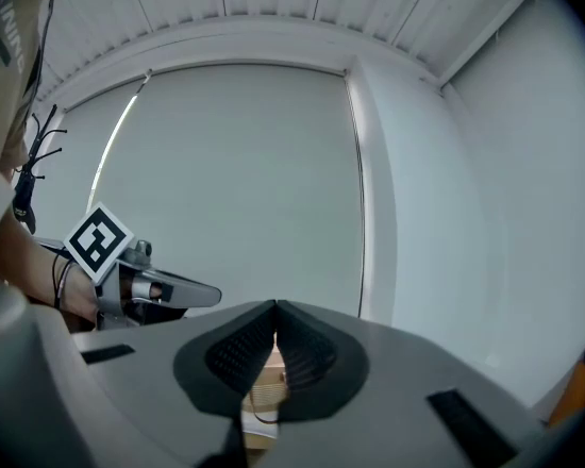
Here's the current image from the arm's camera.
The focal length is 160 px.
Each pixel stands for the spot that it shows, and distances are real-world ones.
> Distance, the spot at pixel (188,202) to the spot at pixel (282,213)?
474 mm
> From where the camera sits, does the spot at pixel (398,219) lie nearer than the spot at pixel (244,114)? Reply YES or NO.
YES
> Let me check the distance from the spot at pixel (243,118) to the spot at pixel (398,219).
977 mm
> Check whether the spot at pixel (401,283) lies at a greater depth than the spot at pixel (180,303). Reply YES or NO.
YES
